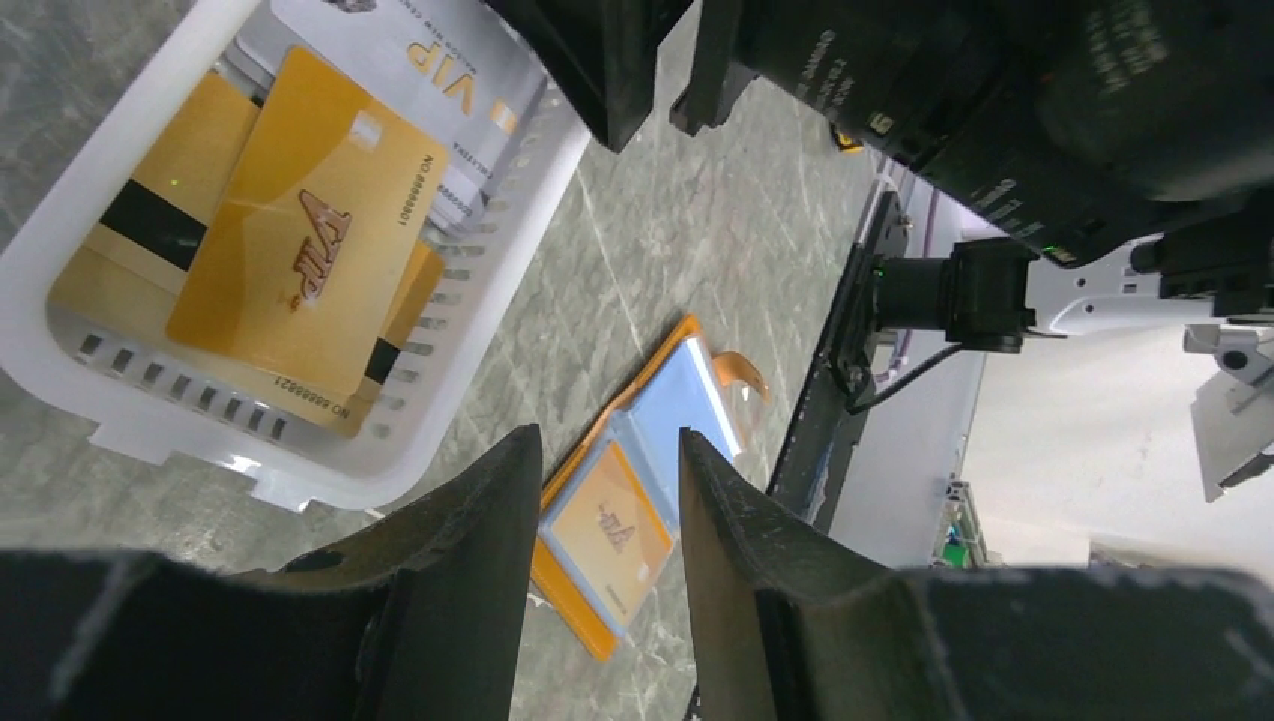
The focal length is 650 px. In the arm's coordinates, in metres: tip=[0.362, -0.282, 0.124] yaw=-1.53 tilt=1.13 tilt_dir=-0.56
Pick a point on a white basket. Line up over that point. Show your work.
White basket: pixel (161, 409)
Where the gripper would land: (434, 413)
Error right in the picture ≈ -0.069 m
Error up in the picture ≈ 0.007 m
Picture right, in the arm's axes = (cos(yaw), sin(yaw)) = (cos(-1.53), sin(-1.53)) = (0.041, -0.999)
Picture up, in the arm's axes = (-sin(yaw), cos(yaw)) = (0.999, 0.041)
Move = error right × picture right + error up × picture up = -0.069 × (0.041, -0.999) + 0.007 × (0.999, 0.041) = (0.004, 0.069) m
Goal = tip + move = (0.362, -0.282) + (0.004, 0.069) = (0.366, -0.213) m
Length of the move = √(0.004² + 0.069²) = 0.069 m
Lined up to begin with (within 0.02 m)? 0.069 ≥ 0.02, so no
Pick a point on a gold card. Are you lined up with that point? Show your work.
Gold card: pixel (307, 247)
Where the gripper would land: (434, 413)
Error right in the picture ≈ -0.029 m
Error up in the picture ≈ 0.048 m
Picture right, in the arm's axes = (cos(yaw), sin(yaw)) = (cos(-1.53), sin(-1.53)) = (0.041, -0.999)
Picture up, in the arm's axes = (-sin(yaw), cos(yaw)) = (0.999, 0.041)
Move = error right × picture right + error up × picture up = -0.029 × (0.041, -0.999) + 0.048 × (0.999, 0.041) = (0.047, 0.031) m
Goal = tip + move = (0.362, -0.282) + (0.047, 0.031) = (0.409, -0.251) m
Length of the move = √(0.047² + 0.031²) = 0.056 m
Lined up (within 0.02 m)? 0.056 ≥ 0.02, so no
